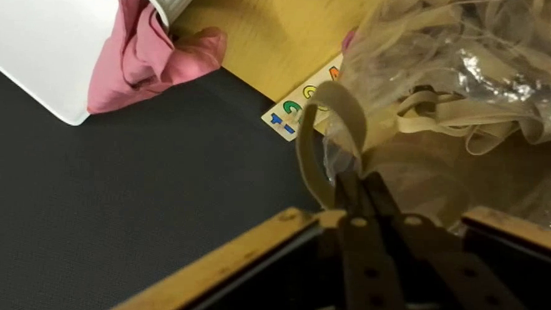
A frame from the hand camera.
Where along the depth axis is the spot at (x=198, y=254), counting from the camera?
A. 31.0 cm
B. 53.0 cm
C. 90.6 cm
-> B.
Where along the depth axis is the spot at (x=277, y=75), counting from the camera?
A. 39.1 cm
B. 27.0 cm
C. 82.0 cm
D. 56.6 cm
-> D.
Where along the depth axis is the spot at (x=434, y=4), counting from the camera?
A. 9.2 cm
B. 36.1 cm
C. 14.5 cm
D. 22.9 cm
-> D.
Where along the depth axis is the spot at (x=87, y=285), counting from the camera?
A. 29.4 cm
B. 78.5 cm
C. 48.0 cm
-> C.
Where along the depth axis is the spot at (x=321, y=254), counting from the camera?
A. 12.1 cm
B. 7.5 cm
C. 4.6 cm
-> A.
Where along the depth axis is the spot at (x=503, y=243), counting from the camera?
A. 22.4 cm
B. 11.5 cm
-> B.
